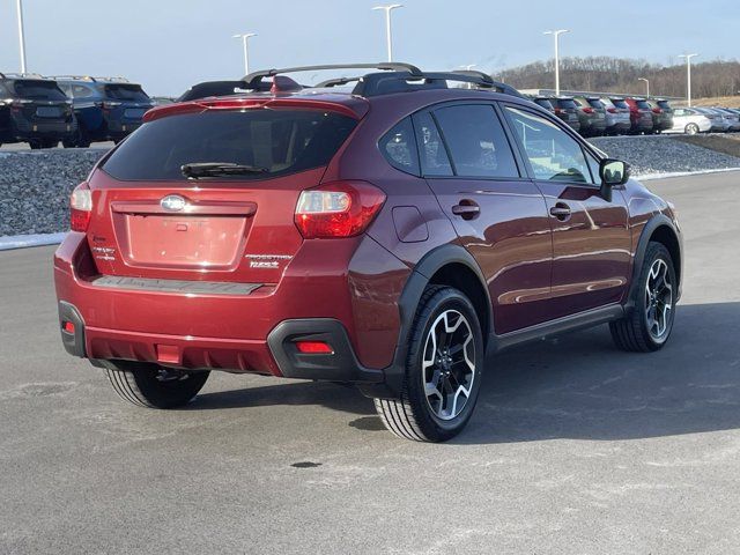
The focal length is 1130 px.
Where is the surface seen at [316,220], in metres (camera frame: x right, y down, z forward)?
(-0.23, -0.25, 4.91)

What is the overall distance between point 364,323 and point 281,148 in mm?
894

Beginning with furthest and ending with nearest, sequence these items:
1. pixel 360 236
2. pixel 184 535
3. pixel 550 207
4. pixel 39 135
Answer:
pixel 39 135
pixel 550 207
pixel 360 236
pixel 184 535

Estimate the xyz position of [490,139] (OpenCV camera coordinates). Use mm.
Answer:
(662, -757, 6203)

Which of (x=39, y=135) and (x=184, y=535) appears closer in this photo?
(x=184, y=535)

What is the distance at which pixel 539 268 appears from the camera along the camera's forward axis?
630 centimetres

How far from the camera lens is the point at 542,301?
6.39 m

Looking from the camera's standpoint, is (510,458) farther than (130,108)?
No

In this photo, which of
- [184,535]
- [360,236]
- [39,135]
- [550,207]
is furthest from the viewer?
[39,135]

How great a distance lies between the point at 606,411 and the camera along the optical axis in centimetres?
602

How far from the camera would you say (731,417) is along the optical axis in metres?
5.85

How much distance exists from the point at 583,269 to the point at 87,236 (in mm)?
2956

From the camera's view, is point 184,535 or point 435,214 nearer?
point 184,535

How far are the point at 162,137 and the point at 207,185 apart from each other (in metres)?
0.58

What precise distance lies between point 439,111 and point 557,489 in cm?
214

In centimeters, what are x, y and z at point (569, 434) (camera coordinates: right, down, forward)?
(98, 77, 556)

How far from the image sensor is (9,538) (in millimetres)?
4211

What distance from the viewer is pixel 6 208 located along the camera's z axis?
19.3m

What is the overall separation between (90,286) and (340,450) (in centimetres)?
141

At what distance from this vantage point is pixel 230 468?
505 cm

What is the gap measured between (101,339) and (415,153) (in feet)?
5.73

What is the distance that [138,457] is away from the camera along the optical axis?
17.3 ft

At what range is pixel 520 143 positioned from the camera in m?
6.45
